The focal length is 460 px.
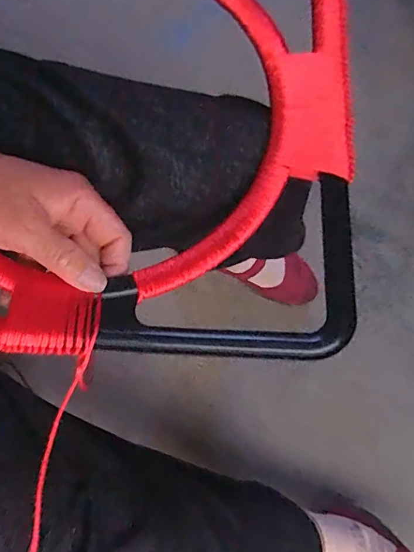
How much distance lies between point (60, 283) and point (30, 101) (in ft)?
0.400

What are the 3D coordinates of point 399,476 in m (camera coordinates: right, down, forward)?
(0.292, 0.321, 0.826)

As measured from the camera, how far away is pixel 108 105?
0.290 metres

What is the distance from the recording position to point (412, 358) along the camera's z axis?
885 millimetres

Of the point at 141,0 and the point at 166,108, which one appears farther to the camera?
the point at 141,0

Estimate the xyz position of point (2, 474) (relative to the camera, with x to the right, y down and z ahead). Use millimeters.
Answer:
(-163, 155, 339)

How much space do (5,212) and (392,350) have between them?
2.572 feet

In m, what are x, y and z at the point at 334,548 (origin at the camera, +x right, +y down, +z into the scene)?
(0.157, 0.362, 0.669)

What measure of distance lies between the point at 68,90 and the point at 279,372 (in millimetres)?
649

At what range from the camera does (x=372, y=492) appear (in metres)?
0.813

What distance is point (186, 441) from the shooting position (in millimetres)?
802

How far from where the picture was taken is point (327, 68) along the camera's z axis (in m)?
0.322

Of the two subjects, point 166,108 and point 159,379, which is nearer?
point 166,108

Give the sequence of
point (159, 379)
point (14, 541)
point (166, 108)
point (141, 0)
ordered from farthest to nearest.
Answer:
point (159, 379), point (141, 0), point (14, 541), point (166, 108)

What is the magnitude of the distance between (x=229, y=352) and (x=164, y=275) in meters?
0.059

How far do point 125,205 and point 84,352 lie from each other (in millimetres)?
102

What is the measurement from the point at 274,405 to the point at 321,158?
1.937 feet

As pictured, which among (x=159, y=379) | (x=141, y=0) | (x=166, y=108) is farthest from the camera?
(x=159, y=379)

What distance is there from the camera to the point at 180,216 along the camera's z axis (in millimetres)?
308

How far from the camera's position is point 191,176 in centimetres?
29.9

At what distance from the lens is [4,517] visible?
33.6 cm

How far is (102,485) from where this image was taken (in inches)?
15.54
